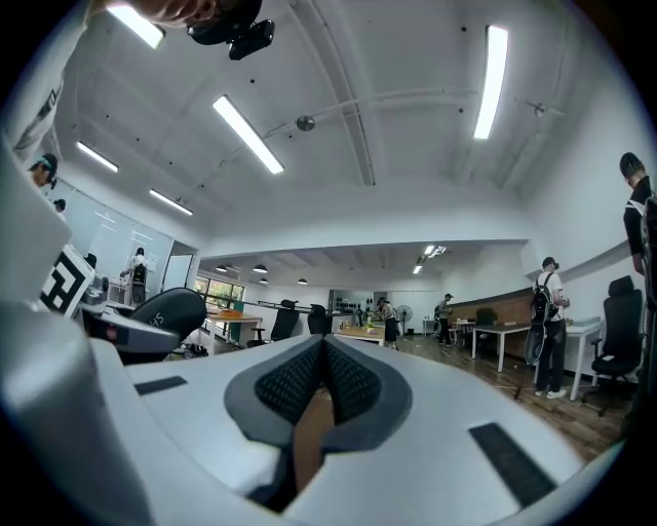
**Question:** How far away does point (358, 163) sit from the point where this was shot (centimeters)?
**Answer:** Approximately 239.1 cm.

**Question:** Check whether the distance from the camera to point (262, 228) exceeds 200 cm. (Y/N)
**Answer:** Y.

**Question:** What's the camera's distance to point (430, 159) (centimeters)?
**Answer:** Approximately 206.4 cm.

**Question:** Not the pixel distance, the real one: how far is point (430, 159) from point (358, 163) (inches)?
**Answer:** Approximately 49.4 in.

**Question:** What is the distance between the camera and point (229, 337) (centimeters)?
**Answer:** Approximately 287.6 cm.

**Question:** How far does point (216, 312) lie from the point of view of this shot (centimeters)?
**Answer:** Approximately 219.8 cm.

